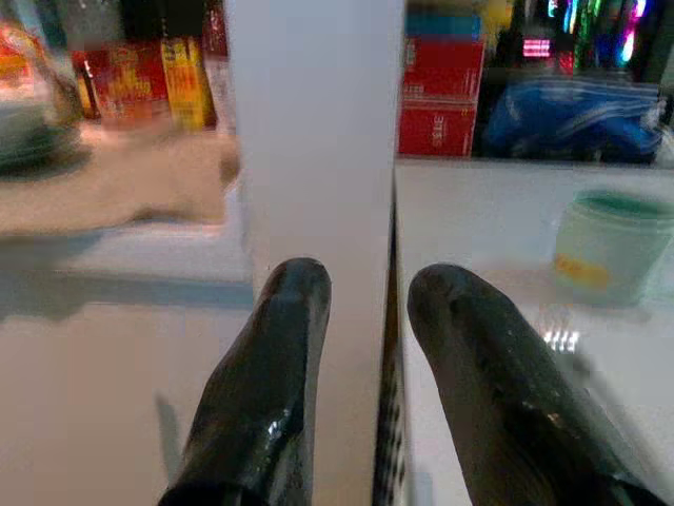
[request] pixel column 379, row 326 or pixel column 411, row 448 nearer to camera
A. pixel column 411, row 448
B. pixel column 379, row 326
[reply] A.
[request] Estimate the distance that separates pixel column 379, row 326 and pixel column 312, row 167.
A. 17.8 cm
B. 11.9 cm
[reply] B.
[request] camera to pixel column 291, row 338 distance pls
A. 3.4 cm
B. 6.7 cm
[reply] B.
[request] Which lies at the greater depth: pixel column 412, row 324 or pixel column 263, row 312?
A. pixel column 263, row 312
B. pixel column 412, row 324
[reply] B.
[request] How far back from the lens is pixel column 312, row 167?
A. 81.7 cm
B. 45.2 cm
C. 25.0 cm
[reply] C.
